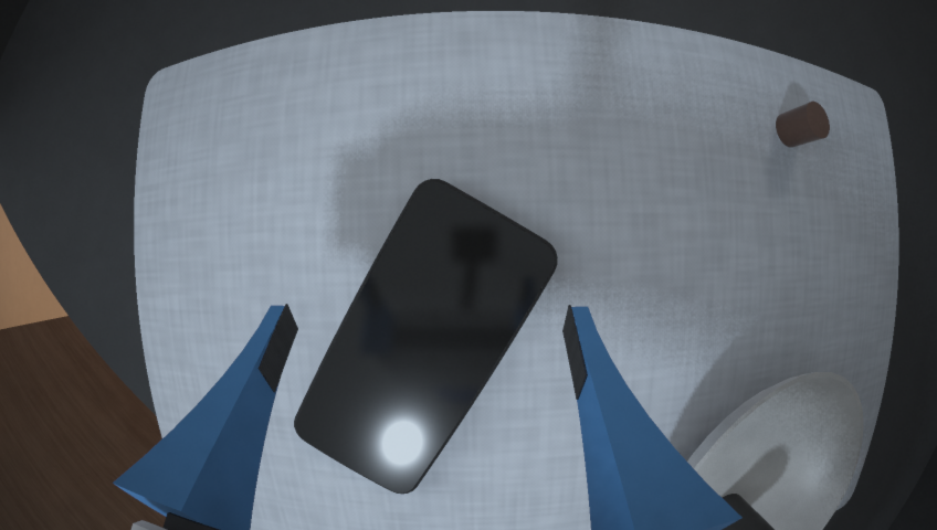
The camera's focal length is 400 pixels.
1. Must the jaws be moved left so they line up with the point at 346,151? Return JSON.
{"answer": true}
2. Need the left-right offset of the cylinder at 802,125 wrt the fingertips. In inches, please. Return JSON. Positive means right.
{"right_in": 8.1}
3. From the tips of the fingers, how far forward along the approach axis is the phone in inches? Return JSON.
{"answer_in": 1.3}
4. How far is the cylinder at 802,125 beyond where the jaws currently end, along the gripper axis in inches? Return JSON.
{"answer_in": 3.4}
